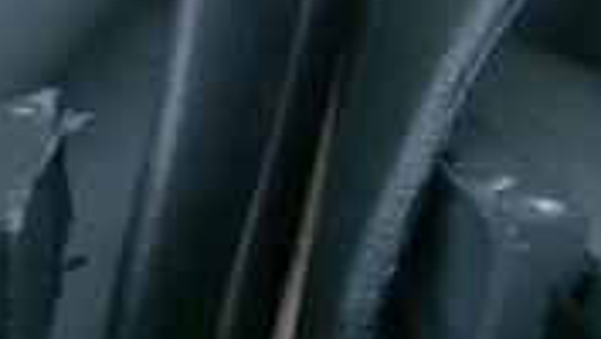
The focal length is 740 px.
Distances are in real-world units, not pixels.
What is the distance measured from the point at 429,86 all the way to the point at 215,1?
3.2 centimetres

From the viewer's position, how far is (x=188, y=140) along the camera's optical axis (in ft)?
0.304

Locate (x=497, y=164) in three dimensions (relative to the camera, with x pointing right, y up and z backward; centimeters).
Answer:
(2.0, 0.1, -8.2)

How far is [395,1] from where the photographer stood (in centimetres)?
8.2

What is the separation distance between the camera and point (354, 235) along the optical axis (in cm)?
8.1

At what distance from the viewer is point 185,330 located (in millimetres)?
96

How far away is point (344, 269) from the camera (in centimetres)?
8.4

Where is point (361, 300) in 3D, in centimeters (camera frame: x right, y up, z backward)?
(0.6, -1.3, -7.8)

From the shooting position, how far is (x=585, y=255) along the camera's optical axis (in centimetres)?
7.6

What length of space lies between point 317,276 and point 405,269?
0.013 meters

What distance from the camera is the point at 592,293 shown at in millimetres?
74

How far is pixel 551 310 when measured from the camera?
2.99 inches

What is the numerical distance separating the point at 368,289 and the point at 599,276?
0.067ft

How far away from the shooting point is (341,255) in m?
0.086

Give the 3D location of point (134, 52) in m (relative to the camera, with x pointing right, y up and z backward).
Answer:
(-0.028, 0.019, -0.119)

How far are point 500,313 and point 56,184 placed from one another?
0.160ft

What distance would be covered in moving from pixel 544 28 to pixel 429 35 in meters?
0.063
